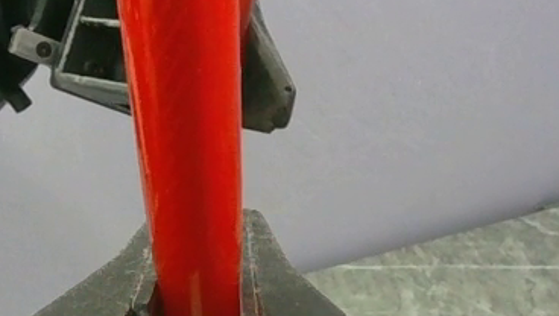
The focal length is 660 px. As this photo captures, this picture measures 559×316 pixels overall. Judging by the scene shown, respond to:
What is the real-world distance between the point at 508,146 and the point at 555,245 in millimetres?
127

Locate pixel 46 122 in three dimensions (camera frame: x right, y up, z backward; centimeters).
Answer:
(-27.2, 4.1, -74.9)

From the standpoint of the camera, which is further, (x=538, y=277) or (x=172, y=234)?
(x=538, y=277)

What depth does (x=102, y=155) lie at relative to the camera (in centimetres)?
77.7

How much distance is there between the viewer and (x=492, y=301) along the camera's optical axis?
735 mm

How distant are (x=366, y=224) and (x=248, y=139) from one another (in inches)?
7.76

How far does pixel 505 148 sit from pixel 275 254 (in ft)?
2.50

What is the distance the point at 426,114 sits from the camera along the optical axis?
79.1cm

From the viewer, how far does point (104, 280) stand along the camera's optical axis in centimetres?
9.8

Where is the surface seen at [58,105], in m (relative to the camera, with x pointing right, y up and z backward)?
(-0.256, 0.060, -0.743)

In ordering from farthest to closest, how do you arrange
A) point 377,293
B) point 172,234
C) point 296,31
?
point 377,293 → point 296,31 → point 172,234

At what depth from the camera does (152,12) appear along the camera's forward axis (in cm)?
7.0

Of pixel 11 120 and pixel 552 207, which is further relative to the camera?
pixel 552 207

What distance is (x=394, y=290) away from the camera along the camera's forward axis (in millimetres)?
785

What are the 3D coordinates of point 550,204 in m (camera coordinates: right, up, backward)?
(0.342, -0.058, -0.861)

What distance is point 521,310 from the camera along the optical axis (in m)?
0.71

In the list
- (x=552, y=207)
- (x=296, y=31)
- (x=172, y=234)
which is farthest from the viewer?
(x=552, y=207)

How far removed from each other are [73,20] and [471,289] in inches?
24.84

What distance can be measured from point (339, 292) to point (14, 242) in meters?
0.41

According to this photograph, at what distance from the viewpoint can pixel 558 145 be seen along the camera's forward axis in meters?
0.83

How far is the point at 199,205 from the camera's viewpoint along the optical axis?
0.279 ft

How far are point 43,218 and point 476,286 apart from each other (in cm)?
52.3

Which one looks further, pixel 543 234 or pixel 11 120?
pixel 543 234
